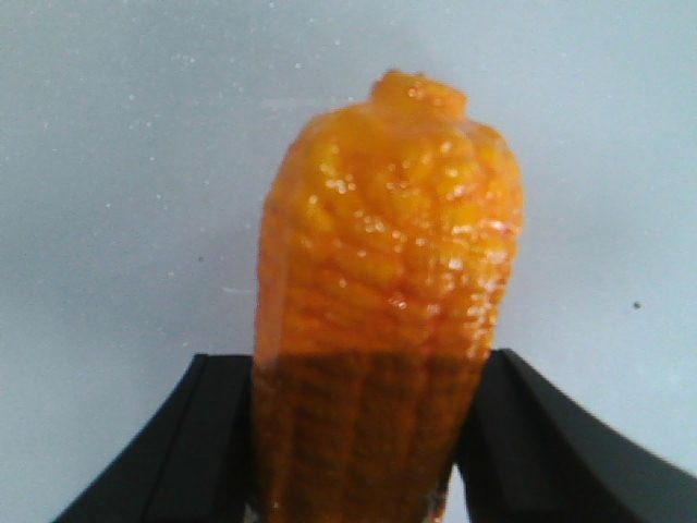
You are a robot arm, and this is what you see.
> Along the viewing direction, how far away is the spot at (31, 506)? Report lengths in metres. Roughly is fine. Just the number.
0.14
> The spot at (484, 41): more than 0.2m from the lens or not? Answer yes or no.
no
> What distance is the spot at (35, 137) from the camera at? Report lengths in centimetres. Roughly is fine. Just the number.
12
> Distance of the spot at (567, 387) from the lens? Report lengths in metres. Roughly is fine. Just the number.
0.13
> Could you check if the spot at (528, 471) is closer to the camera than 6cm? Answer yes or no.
no
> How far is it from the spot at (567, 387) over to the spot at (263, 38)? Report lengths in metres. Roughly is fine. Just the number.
0.11
